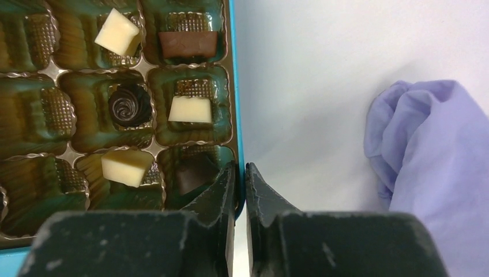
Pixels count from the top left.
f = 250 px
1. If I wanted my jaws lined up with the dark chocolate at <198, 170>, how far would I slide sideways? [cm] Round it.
Left by 3 cm
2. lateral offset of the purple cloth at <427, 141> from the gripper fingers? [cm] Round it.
Right by 10 cm
